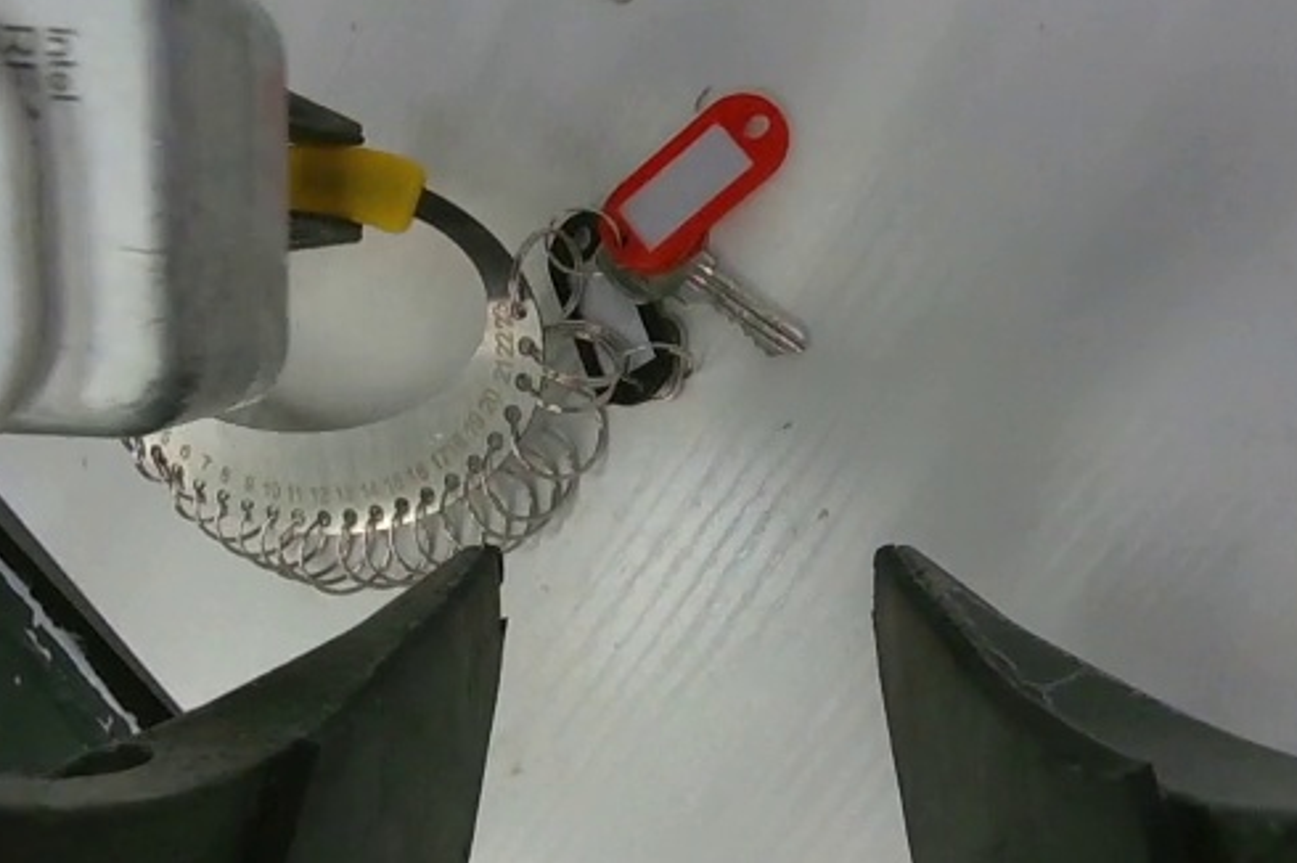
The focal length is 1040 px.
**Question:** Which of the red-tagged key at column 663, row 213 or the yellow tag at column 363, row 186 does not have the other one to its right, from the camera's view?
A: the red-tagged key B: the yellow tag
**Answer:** A

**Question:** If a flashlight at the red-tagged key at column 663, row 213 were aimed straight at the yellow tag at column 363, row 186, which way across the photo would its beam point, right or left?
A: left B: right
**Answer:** A

